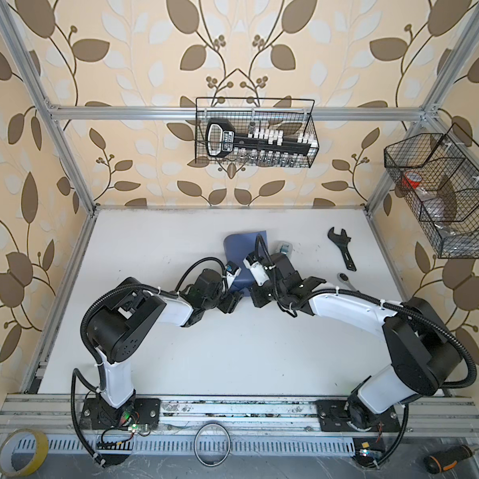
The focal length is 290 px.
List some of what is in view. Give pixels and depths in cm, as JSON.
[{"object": "orange black screwdriver", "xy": [438, 462], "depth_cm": 66.5}, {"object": "red handled ratchet wrench", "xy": [341, 276], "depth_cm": 100.3}, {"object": "black socket set rail", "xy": [222, 139], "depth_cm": 85.1}, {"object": "black adjustable wrench", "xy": [342, 240], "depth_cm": 110.7}, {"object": "red capped plastic item", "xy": [411, 177], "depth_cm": 89.5}, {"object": "grey ring", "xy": [198, 430], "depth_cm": 69.2}]
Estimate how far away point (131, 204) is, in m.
1.254
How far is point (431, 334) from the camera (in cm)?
49.4
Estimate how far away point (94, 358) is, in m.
0.525
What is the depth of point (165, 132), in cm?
100.0
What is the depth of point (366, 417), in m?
0.655
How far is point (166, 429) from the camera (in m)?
0.734
